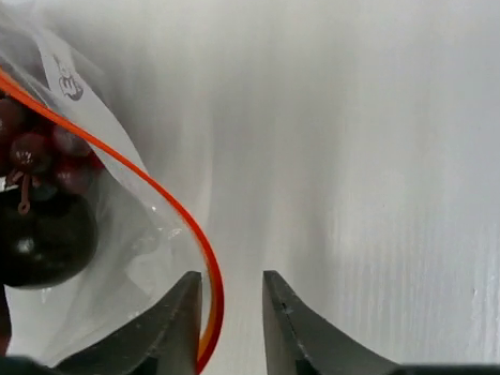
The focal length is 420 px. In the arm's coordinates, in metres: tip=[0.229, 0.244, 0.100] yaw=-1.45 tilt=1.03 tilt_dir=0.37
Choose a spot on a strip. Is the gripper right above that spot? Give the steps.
Strip: at (193, 224)
Spot straight below the gripper: (289, 276)
Error right in the picture ≈ -0.055 m
Error up in the picture ≈ 0.028 m
Picture right, in the arm's axes = (cos(yaw), sin(yaw)) = (cos(-1.45), sin(-1.45)) = (0.121, -0.993)
Picture up, in the arm's axes = (-sin(yaw), cos(yaw)) = (0.993, 0.121)
Move = error right · picture right + error up · picture up = -0.055 · (0.121, -0.993) + 0.028 · (0.993, 0.121) = (0.021, 0.058) m
Goal = tip + move = (0.229, 0.244) + (0.021, 0.058) = (0.250, 0.302) m
Distance to move = √(0.021² + 0.058²) = 0.062 m
Lined up (within 0.02 m)? 0.062 ≥ 0.02, so no
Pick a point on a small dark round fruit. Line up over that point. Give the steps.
Small dark round fruit: at (44, 239)
Spot straight below the gripper: (289, 276)
Error right in the picture ≈ -0.108 m
Error up in the picture ≈ 0.017 m
Picture right, in the arm's axes = (cos(yaw), sin(yaw)) = (cos(-1.45), sin(-1.45)) = (0.121, -0.993)
Picture up, in the arm's axes = (-sin(yaw), cos(yaw)) = (0.993, 0.121)
Move = error right · picture right + error up · picture up = -0.108 · (0.121, -0.993) + 0.017 · (0.993, 0.121) = (0.004, 0.109) m
Goal = tip + move = (0.229, 0.244) + (0.004, 0.109) = (0.233, 0.353) m
Distance to move = √(0.004² + 0.109²) = 0.109 m
Already lined up (within 0.02 m)? 0.109 ≥ 0.02, so no
